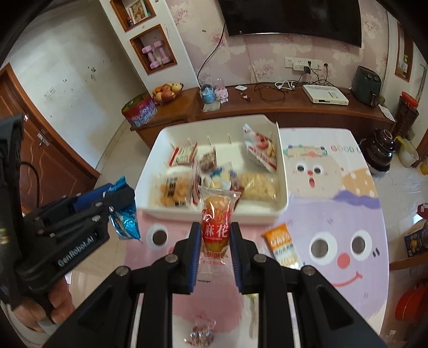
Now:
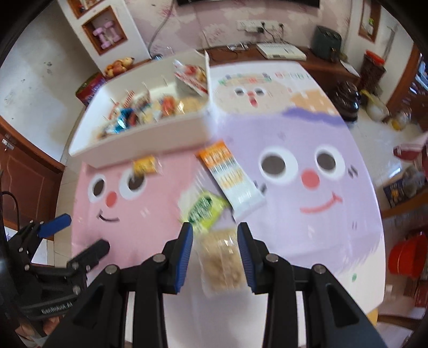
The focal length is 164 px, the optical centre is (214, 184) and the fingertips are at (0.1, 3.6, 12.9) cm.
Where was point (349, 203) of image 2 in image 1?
[367, 278]
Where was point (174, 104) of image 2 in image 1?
[244, 180]
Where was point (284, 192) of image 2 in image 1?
[323, 270]
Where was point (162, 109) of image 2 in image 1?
[233, 183]
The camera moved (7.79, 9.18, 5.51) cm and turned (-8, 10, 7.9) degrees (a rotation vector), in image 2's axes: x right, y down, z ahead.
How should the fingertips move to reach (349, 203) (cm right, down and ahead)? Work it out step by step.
Same point in image 1: (367, 278)
Lens distortion: too large to triangulate
Depth by eye ≈ 20.0 cm
Right of the camera ≈ 22.1 cm
Down from the camera ≈ 3.2 cm
Offset = (right, down, depth) - fingertips = (22.1, 3.2, 20.0) - (0.1, 3.6, 12.9) = (22.0, -0.4, 7.1) cm
Would the fingertips close on that exact spot? no
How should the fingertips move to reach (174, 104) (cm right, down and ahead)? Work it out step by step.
Same point in image 1: (244, 180)
Lens distortion: too large to triangulate
Depth by eye ≈ 28.0 cm
Right of the camera ≈ -7.7 cm
Down from the camera ≈ -15.2 cm
Offset = (right, down, depth) - fingertips = (-7.7, -15.2, 28.0) - (0.1, 3.6, 12.9) = (-7.8, -18.8, 15.1) cm
Would the fingertips close on that exact spot? no
